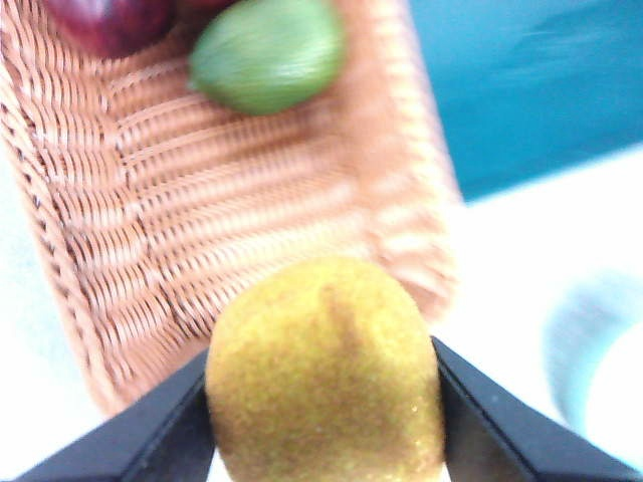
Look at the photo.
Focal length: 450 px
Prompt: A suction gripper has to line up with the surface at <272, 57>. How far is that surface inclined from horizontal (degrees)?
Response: 22°

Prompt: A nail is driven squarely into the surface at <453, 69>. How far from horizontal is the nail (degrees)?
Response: 89°

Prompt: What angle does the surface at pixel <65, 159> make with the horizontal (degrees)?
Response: 59°

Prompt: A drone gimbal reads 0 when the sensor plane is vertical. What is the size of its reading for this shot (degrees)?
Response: 84°

